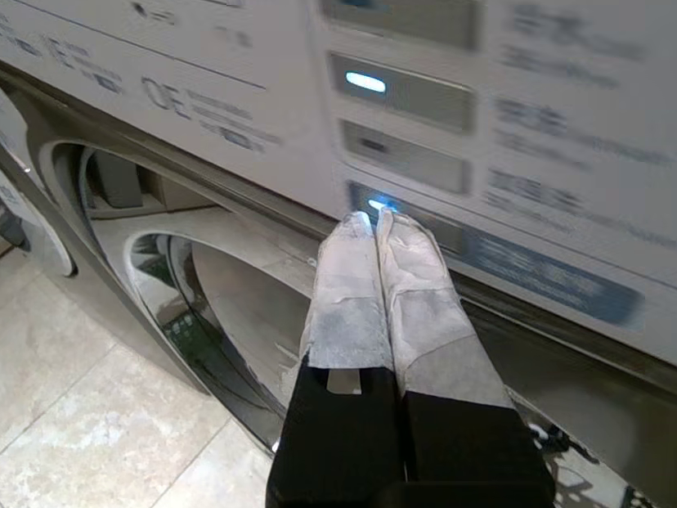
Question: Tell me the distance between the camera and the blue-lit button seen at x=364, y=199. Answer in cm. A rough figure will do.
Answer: approx. 13 cm

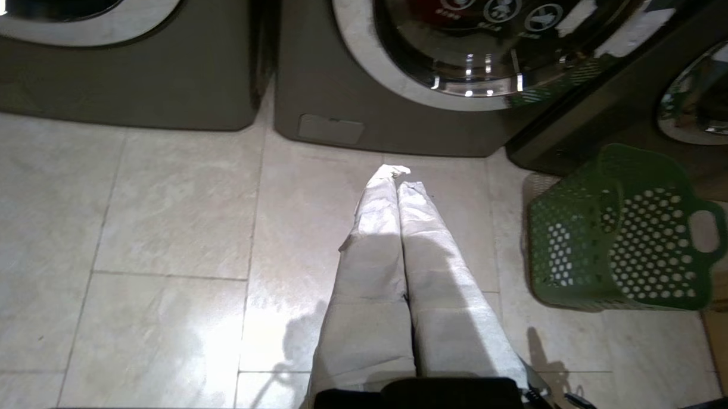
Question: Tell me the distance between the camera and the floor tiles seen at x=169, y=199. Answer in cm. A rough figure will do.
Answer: approx. 97 cm

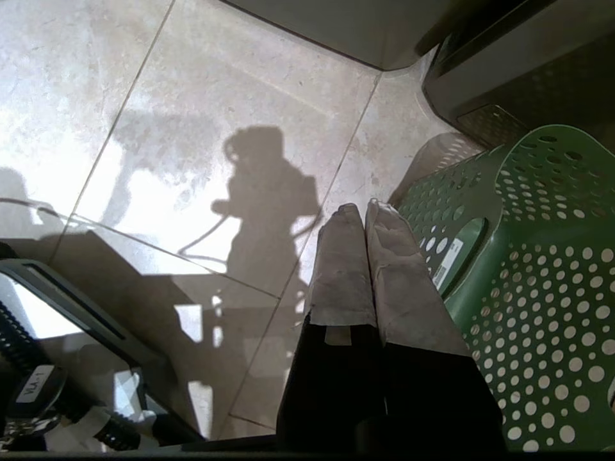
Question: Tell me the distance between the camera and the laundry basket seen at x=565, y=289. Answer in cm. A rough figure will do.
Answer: approx. 58 cm

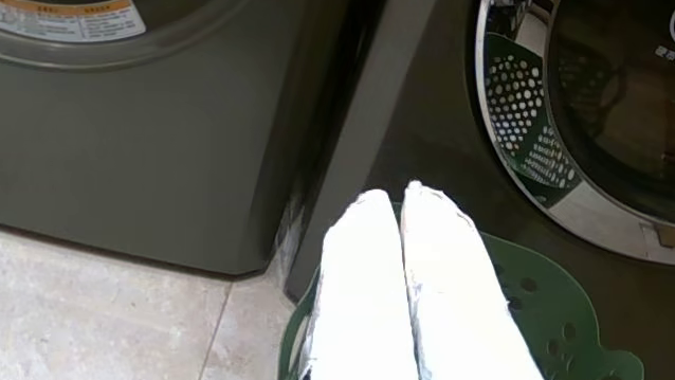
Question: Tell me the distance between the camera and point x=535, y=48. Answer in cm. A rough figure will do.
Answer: approx. 62 cm

